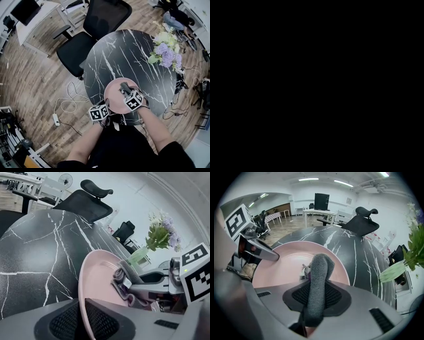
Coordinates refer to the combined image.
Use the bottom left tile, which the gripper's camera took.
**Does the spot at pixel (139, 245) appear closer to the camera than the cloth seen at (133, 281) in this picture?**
No.

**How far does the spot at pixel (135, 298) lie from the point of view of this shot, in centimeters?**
It's about 17.1 cm away.

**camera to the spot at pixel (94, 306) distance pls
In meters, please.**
Roughly 0.084 m.

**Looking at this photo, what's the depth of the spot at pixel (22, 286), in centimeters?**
Somewhere near 5.5 cm.

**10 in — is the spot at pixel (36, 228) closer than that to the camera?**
Yes.

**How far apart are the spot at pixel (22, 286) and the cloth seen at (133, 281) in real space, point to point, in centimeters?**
21.3 cm

